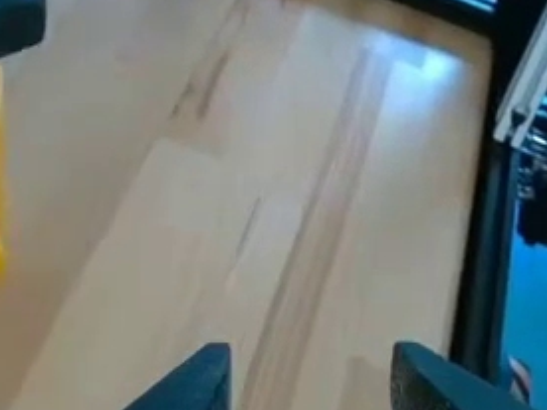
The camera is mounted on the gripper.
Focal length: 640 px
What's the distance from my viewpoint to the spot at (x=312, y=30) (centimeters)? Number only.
46.3

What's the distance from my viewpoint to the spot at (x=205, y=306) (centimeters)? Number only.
31.7

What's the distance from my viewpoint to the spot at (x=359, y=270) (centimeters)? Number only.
35.3

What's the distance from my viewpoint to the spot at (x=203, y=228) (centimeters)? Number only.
34.4

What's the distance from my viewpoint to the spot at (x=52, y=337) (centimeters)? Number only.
28.9

